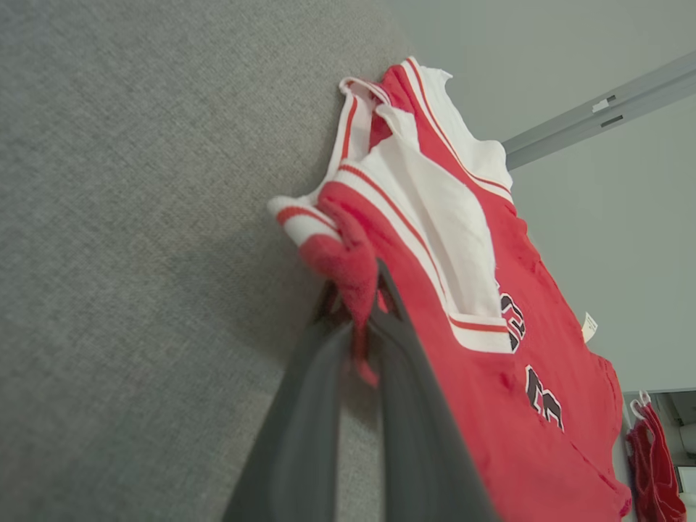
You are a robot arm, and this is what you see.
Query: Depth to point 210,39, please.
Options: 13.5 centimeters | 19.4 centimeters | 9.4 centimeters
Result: 13.5 centimeters
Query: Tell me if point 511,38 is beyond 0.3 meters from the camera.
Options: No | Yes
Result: Yes
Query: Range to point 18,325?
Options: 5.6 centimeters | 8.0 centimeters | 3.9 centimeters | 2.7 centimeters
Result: 8.0 centimeters
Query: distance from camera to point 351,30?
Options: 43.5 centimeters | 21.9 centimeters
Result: 21.9 centimeters
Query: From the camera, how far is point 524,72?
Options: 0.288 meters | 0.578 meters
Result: 0.578 meters
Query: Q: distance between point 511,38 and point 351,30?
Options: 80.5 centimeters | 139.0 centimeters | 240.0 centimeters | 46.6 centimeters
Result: 46.6 centimeters
